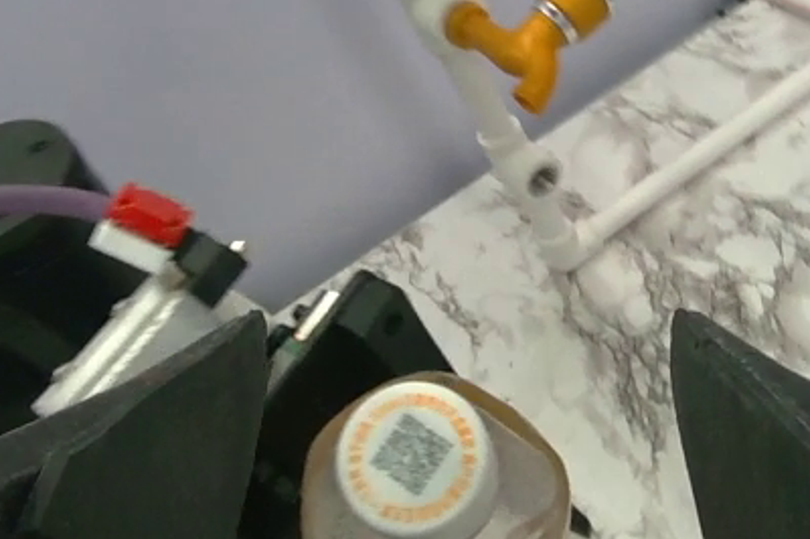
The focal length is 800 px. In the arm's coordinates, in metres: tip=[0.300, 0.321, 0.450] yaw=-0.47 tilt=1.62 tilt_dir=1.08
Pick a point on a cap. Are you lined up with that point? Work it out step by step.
Cap: at (416, 450)
Where the gripper would land, going straight down: (556, 473)
Error right in the image ~ -0.013 m
Error up in the image ~ -0.017 m, ignoring height (the point only appears above the landing spot because of the viewpoint)
Image right, in the arm's axes = (cos(yaw), sin(yaw)) = (cos(-0.47), sin(-0.47)) = (0.892, -0.453)
Image up, in the arm's axes = (-sin(yaw), cos(yaw)) = (0.453, 0.892)
Move = error right * image right + error up * image up = -0.013 * (0.892, -0.453) + (-0.017) * (0.453, 0.892) = (-0.019, -0.009) m
Goal = tip + move = (0.300, 0.321) + (-0.019, -0.009) = (0.281, 0.312) m
Length of the move = sqrt((-0.019)**2 + (-0.009)**2) = 0.021 m
Lined up (within 0.02 m)? 0.021 >= 0.02, so no
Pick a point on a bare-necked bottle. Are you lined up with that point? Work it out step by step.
Bare-necked bottle: at (434, 491)
Where the gripper would land, going straight down: (556, 473)
Error right in the image ~ -0.010 m
Error up in the image ~ -0.024 m
Image right, in the arm's axes = (cos(yaw), sin(yaw)) = (cos(-0.47), sin(-0.47)) = (0.892, -0.453)
Image up, in the arm's axes = (-sin(yaw), cos(yaw)) = (0.453, 0.892)
Move = error right * image right + error up * image up = -0.010 * (0.892, -0.453) + (-0.024) * (0.453, 0.892) = (-0.020, -0.017) m
Goal = tip + move = (0.300, 0.321) + (-0.020, -0.017) = (0.280, 0.304) m
Length of the move = sqrt((-0.020)**2 + (-0.017)**2) = 0.026 m
Lined up (within 0.02 m)? 0.026 >= 0.02, so no
